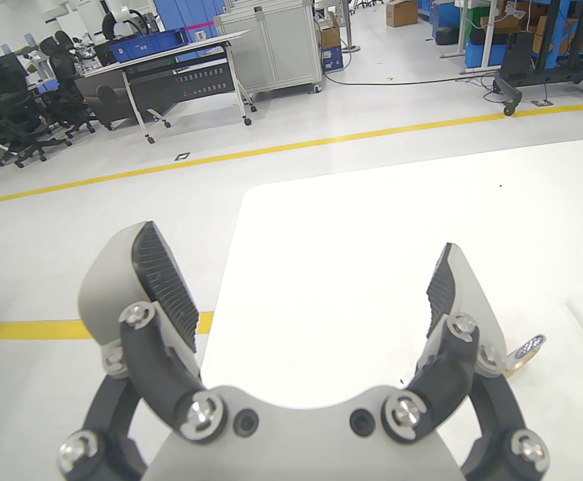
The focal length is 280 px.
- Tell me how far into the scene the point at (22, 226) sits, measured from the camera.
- 2.27 m
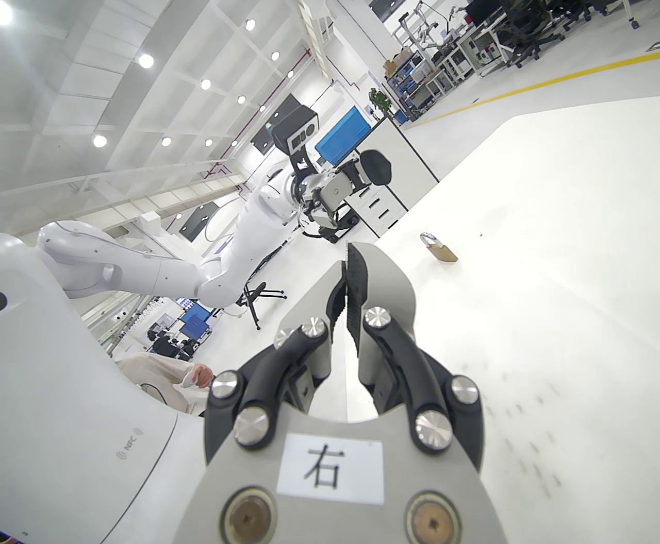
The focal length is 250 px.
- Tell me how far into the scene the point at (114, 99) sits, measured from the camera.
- 3.19 m
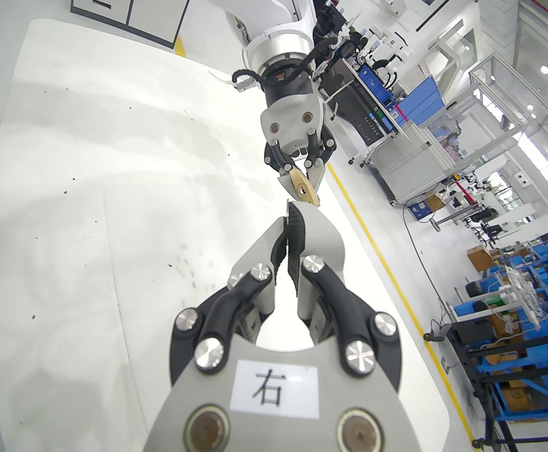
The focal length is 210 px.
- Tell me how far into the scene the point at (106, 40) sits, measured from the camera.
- 0.38 m
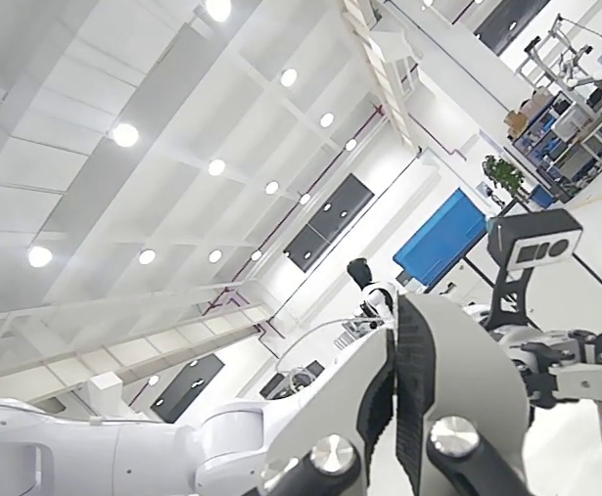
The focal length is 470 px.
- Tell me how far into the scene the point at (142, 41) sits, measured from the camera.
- 3.63 m
